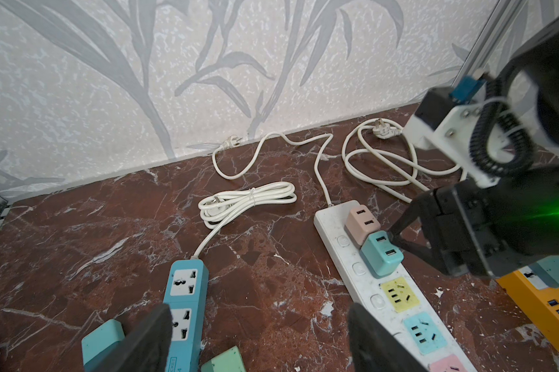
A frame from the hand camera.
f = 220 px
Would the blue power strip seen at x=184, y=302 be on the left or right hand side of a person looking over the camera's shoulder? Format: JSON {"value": "left"}
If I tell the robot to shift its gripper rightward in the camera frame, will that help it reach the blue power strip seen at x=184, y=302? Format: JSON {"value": "no"}
